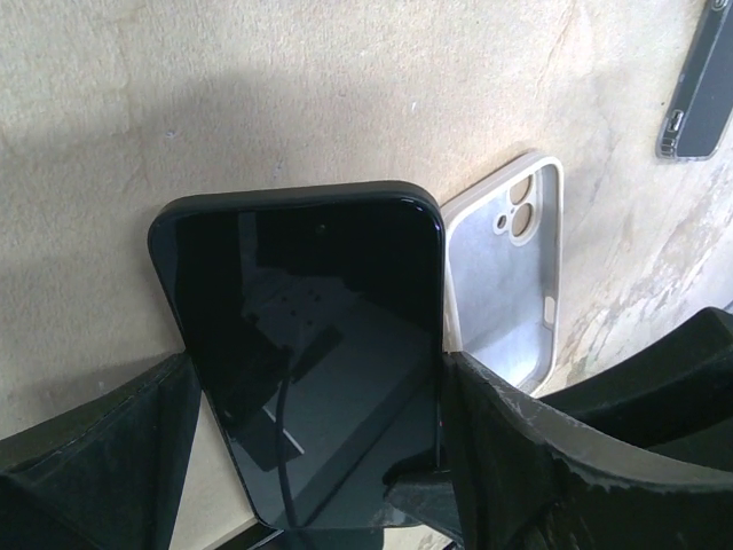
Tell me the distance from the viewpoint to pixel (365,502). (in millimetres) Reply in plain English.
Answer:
Pixel (365,502) is at a depth of 178 millimetres.
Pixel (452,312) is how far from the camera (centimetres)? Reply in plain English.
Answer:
The camera sees pixel (452,312) at a depth of 22.3 centimetres.
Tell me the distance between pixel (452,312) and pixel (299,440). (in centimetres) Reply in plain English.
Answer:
The segment joining pixel (452,312) and pixel (299,440) has a length of 9.5 centimetres.
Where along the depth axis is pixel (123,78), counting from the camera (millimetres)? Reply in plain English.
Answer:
Pixel (123,78) appears at a camera distance of 109 millimetres.
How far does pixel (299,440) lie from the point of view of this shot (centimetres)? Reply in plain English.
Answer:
The depth of pixel (299,440) is 16.0 centimetres.
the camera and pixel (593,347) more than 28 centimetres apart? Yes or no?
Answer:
yes
